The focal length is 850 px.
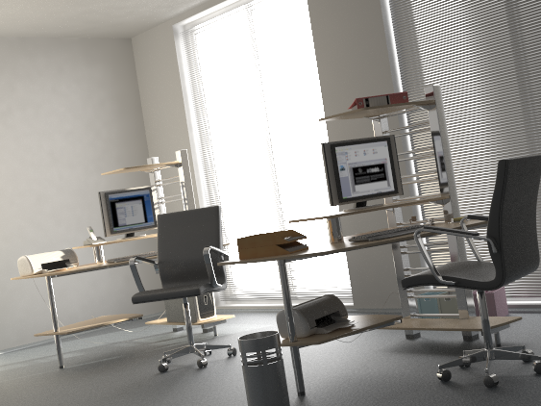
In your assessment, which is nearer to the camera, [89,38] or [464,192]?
[464,192]

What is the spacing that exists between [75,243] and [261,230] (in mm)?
1975

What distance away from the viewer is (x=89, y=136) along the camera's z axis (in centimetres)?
884

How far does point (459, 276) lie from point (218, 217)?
7.95 feet

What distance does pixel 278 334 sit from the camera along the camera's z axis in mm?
4235

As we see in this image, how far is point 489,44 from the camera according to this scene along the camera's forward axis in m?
5.85

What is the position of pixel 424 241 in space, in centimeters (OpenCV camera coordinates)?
(119, 29, 653)

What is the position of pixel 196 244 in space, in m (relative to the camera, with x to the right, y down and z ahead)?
(-0.52, 0.30, 6.10)

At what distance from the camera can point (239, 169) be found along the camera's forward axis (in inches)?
322

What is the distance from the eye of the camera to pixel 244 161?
8298mm

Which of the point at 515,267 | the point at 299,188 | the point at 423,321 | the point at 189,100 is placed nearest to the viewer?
the point at 515,267

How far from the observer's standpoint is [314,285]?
7545 millimetres

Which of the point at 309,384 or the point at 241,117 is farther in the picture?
the point at 241,117

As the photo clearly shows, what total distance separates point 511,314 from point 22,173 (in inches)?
193

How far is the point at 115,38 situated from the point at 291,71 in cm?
245

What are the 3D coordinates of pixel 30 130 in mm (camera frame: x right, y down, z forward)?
(-2351, -713, 8447)

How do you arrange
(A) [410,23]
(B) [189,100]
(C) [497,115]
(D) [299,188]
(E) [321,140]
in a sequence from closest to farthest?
(C) [497,115]
(A) [410,23]
(E) [321,140]
(D) [299,188]
(B) [189,100]

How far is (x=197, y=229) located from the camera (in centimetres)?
614

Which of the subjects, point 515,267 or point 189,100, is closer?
point 515,267

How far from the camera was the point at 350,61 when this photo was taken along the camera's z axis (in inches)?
268

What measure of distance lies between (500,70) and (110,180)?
456 centimetres

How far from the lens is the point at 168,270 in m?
6.14

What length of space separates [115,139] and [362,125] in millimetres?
3263
